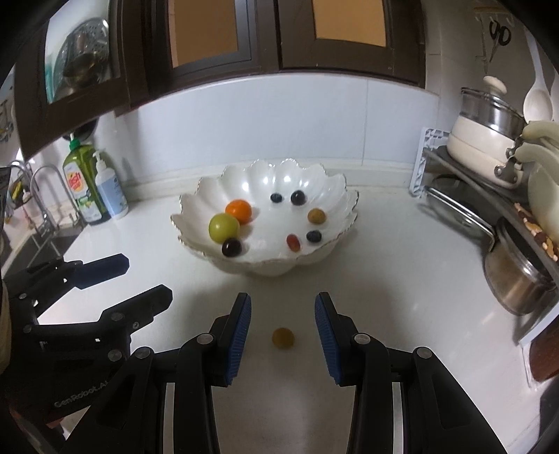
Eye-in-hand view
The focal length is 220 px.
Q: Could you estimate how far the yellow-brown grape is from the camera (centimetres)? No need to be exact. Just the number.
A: 20
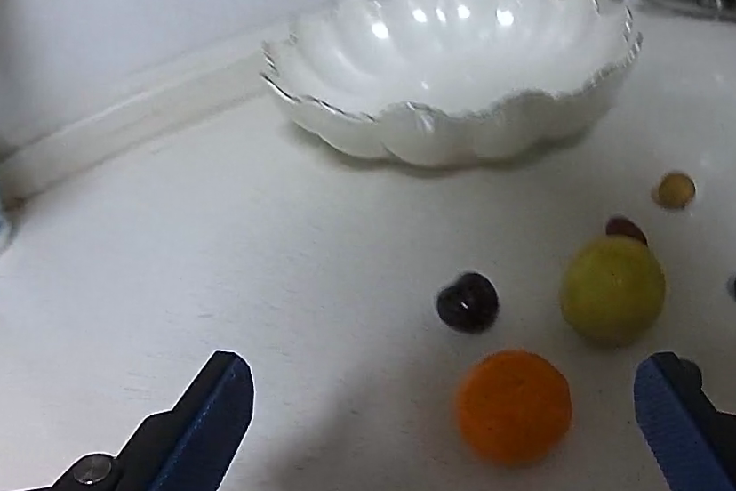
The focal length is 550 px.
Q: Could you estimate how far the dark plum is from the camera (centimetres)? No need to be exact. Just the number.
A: 25
